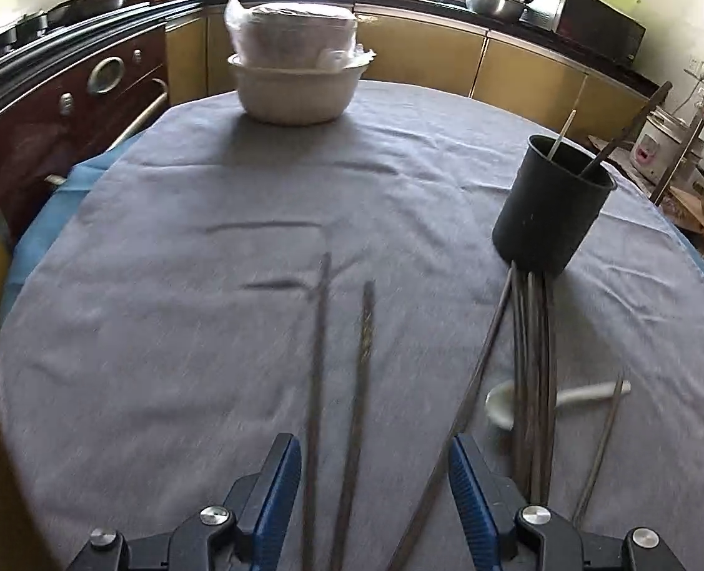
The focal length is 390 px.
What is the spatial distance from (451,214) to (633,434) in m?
0.246

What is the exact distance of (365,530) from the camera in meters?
0.156

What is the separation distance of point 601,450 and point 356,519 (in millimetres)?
165

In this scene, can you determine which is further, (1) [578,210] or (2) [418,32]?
(2) [418,32]

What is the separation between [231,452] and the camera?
0.577 ft

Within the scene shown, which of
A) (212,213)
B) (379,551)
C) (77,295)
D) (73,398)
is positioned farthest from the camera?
(212,213)

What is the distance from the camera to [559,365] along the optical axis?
0.240 m

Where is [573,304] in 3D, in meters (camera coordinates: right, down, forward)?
(0.187, 0.011, 0.286)

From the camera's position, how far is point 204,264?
26.8 cm

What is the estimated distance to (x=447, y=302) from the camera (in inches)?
10.52

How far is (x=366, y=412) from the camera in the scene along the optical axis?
0.661 feet

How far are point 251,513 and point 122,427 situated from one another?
0.490 ft

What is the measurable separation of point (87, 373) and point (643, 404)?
0.394 meters

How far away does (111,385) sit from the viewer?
0.631 feet

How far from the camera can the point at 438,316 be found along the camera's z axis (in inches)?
10.14

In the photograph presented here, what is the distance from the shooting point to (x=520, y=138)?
0.558 metres

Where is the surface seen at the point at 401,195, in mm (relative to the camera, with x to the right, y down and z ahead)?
(46, -88, 361)

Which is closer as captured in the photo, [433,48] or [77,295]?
[77,295]

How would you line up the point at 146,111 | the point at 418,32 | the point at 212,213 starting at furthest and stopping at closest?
the point at 418,32 > the point at 146,111 > the point at 212,213

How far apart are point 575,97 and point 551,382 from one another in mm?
1378

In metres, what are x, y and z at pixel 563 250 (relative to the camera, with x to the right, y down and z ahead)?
(0.172, -0.034, 0.281)

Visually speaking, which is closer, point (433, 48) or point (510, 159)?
point (510, 159)

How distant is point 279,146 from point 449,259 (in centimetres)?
23.7
